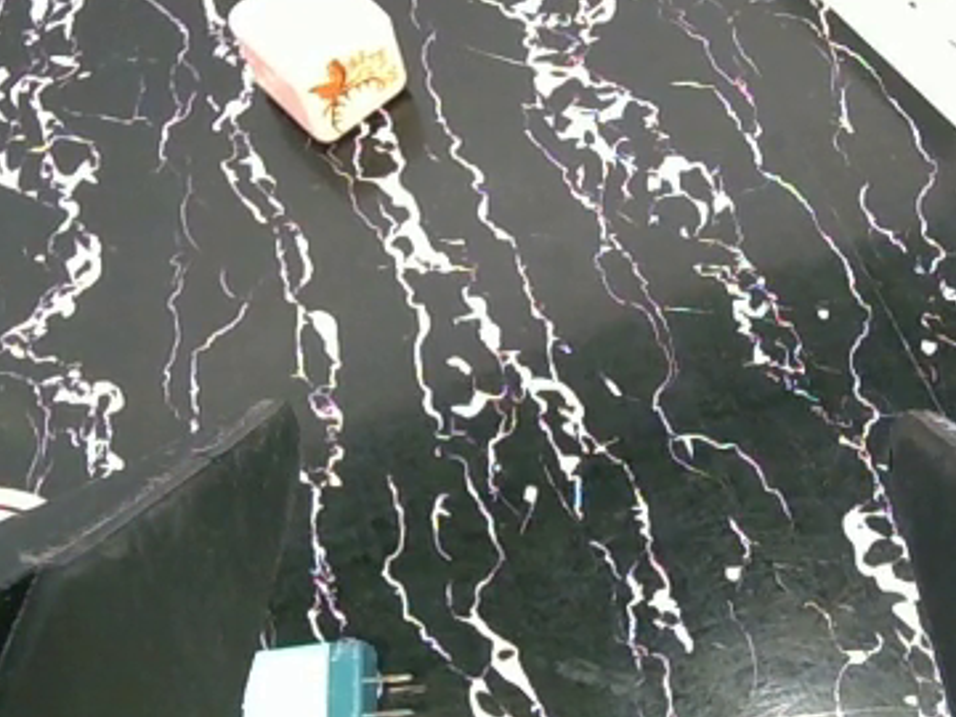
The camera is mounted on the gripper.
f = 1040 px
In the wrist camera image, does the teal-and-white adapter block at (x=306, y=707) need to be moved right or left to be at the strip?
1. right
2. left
1. right
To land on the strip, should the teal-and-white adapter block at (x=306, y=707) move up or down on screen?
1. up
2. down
1. up
